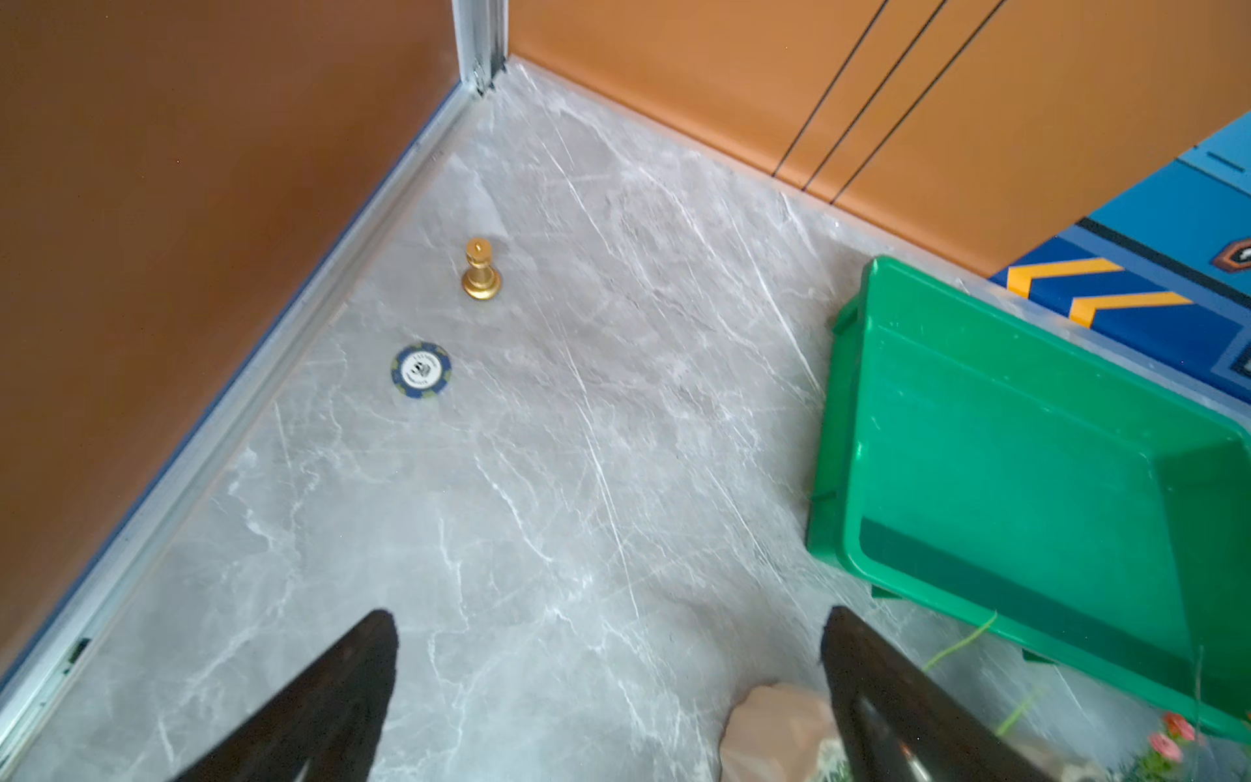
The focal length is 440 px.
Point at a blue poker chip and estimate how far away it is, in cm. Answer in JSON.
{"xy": [421, 370], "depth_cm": 31.5}
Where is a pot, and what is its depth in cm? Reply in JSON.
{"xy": [779, 732], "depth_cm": 23.6}
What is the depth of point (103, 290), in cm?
22.4
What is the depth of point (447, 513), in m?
0.287
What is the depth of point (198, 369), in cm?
29.2
